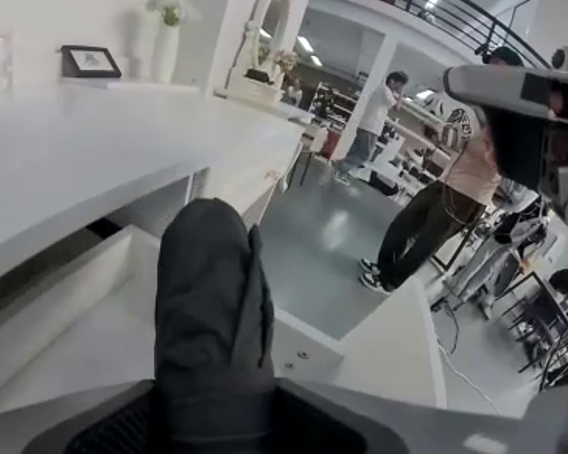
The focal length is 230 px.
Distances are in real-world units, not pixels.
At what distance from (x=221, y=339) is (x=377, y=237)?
9.114 ft

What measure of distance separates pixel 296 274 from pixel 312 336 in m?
1.305

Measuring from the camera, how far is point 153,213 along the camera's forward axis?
0.256 metres

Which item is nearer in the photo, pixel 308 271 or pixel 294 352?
pixel 294 352

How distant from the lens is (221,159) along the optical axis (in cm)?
23.5

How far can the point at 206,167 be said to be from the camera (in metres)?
0.212

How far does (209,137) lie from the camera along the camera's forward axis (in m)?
0.242

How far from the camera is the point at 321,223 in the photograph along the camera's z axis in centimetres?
228.9

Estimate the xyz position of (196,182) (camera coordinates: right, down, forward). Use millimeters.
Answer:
(-87, -48, 231)

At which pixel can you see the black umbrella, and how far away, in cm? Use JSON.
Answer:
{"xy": [210, 311], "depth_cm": 9.8}

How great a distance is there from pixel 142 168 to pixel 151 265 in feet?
0.537

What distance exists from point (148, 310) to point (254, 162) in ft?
0.878

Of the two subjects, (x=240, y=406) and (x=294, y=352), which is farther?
(x=294, y=352)

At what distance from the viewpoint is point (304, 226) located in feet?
6.871

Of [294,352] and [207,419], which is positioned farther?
[294,352]

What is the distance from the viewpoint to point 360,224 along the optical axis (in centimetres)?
271.8

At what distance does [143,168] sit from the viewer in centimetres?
13.2

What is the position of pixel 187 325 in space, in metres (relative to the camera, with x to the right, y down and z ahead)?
(-0.042, 0.044, 0.092)
